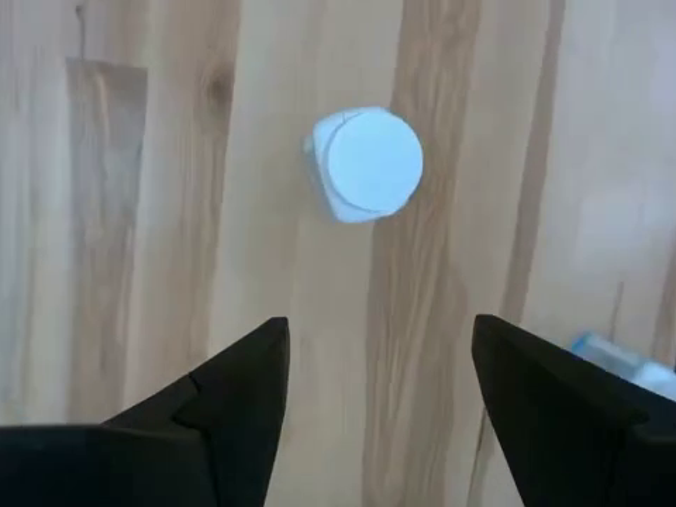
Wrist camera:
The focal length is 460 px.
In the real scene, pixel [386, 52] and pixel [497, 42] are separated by 6.9 cm, point to point.
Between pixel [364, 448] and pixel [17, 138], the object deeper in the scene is pixel [364, 448].
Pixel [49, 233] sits 24.0 cm from the camera.
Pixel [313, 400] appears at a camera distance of 27.8 cm.
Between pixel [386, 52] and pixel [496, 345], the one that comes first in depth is pixel [496, 345].
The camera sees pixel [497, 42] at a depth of 27.1 cm.
